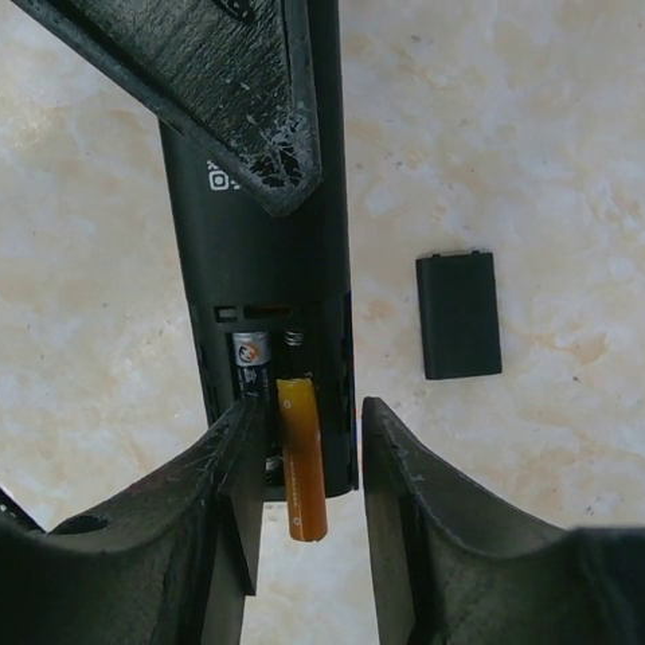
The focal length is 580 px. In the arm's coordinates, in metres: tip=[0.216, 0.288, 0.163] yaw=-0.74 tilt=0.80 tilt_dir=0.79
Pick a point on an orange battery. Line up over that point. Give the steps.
Orange battery: pixel (294, 389)
Where the gripper would land: (310, 406)
Gap right in the image ≈ -0.003 m
Gap up in the image ≈ 0.005 m
Image right, in the arm's axes = (cos(yaw), sin(yaw)) = (cos(-0.74), sin(-0.74)) = (0.738, -0.674)
Image up, in the arm's axes = (-sin(yaw), cos(yaw)) = (0.674, 0.738)
Move = gap right × image right + gap up × image up = -0.003 × (0.738, -0.674) + 0.005 × (0.674, 0.738) = (0.001, 0.006) m
New position = tip + move = (0.216, 0.288) + (0.001, 0.006) = (0.217, 0.294) m
Distance to move = √(0.001² + 0.006²) = 0.006 m
Lined up before the move (within 0.02 m)? 0.006 < 0.02, so yes
